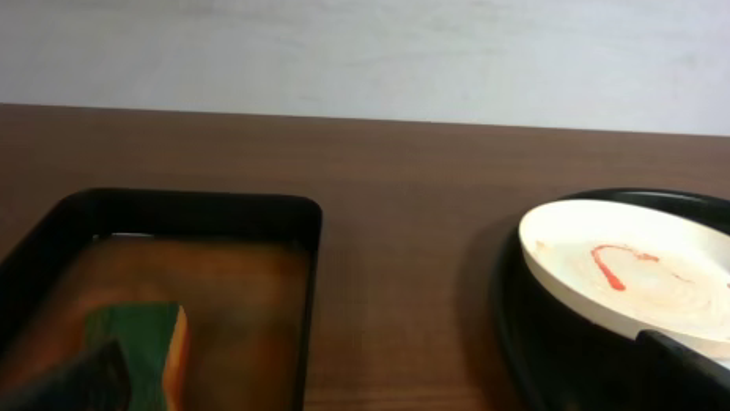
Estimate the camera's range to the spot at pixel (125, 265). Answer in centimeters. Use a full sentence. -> The z-distance from the camera to the spot at pixel (125, 265) is 37.0cm.
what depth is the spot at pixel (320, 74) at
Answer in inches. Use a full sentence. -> The z-distance from the camera to the spot at pixel (320, 74) is 23.3in.
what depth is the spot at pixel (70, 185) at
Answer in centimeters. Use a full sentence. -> The spot at pixel (70, 185) lies at roughly 46.1cm from the camera.
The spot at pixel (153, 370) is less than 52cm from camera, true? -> yep
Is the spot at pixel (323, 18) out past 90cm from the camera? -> nope
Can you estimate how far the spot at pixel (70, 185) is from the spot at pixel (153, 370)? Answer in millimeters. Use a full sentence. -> The 3D distance between the spot at pixel (153, 370) and the spot at pixel (70, 185) comes to 271mm.
